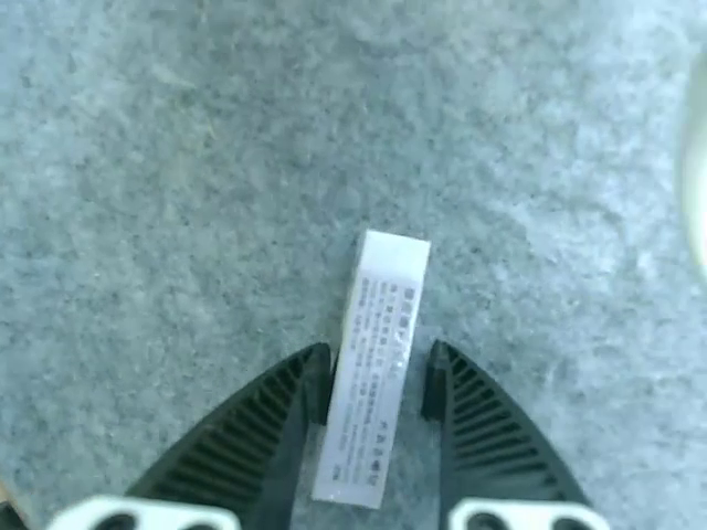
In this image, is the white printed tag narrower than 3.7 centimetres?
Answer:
Yep.
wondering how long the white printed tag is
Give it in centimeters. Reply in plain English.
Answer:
The longest side of the white printed tag is approximately 6.5 centimetres.
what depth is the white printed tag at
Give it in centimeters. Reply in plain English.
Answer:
Judging by eye, the white printed tag is 11.4 centimetres from the camera.
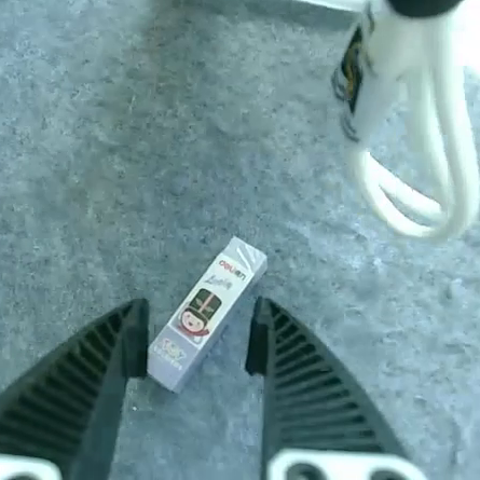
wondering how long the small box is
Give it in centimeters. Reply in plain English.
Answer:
The longest side of the small box is approximately 6.0 centimetres.
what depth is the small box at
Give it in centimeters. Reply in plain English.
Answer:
Judging by eye, the small box is 17.8 centimetres from the camera.
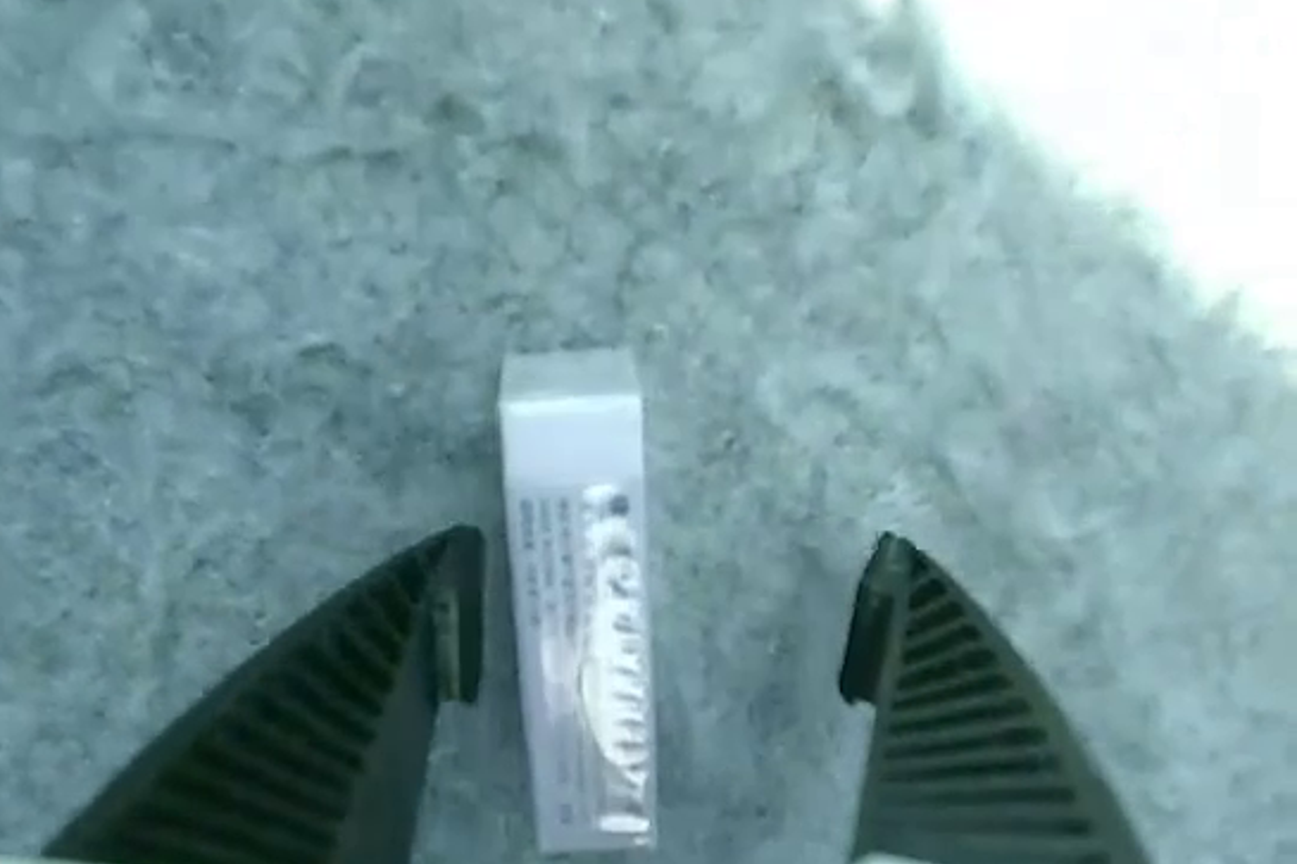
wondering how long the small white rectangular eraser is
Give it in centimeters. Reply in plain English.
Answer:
The longest side of the small white rectangular eraser is approximately 6.3 centimetres.
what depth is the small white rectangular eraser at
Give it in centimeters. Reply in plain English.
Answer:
Judging by eye, the small white rectangular eraser is 12.1 centimetres from the camera.
